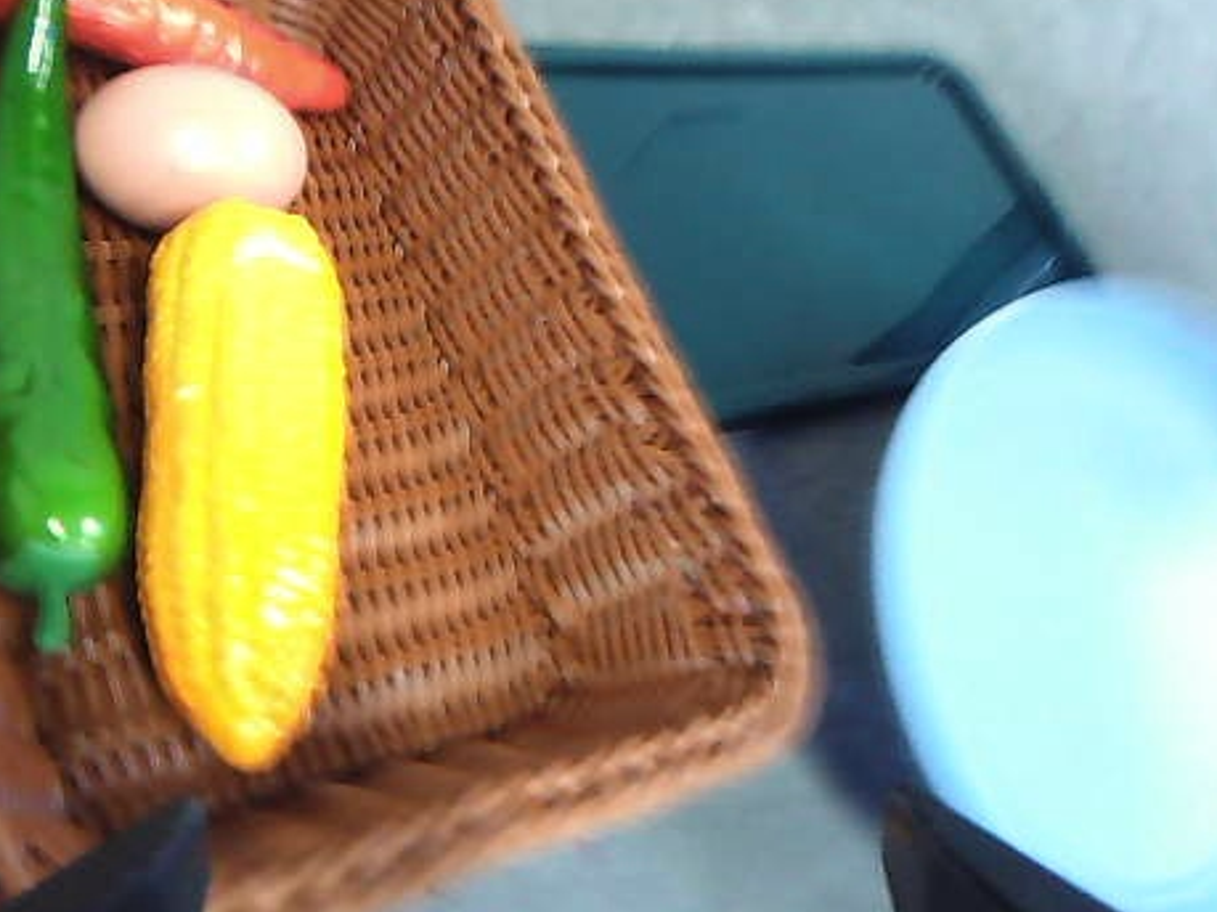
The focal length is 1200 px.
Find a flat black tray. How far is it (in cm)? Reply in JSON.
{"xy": [823, 216], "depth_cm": 48.3}
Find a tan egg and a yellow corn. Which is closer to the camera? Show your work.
Tan egg: at (192, 141), depth ~ 31.0 cm
Yellow corn: at (245, 507), depth ~ 26.0 cm
Depths: 26.0 < 31.0
Closer to the camera: yellow corn
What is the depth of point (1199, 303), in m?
0.571
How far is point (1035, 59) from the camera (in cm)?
62.1
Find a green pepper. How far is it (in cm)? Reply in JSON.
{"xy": [41, 348], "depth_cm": 27.5}
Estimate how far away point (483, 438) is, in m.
0.348
